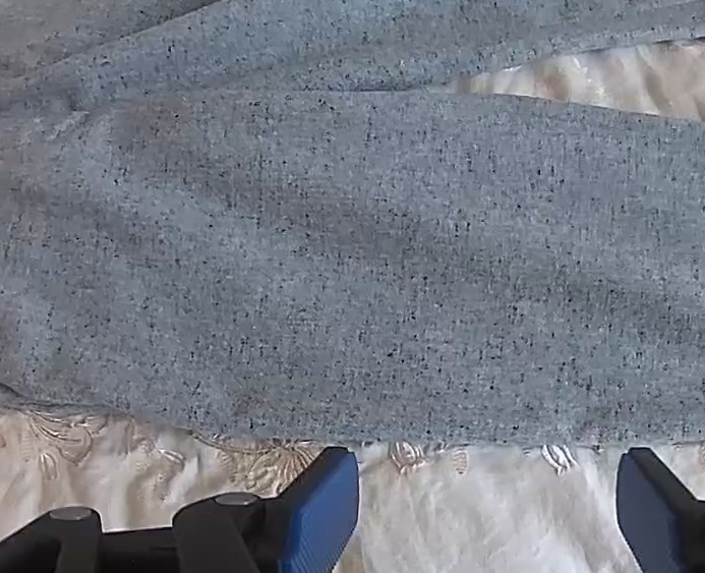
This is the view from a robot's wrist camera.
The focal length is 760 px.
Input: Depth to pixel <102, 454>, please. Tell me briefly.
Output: About 36.7 centimeters from the camera.
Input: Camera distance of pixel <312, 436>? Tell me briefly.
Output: Close to 34.3 centimeters.
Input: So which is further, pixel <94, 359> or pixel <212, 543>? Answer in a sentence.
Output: Pixel <94, 359>, it's more distant.
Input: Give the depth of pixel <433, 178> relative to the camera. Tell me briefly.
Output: 37.6 centimeters.
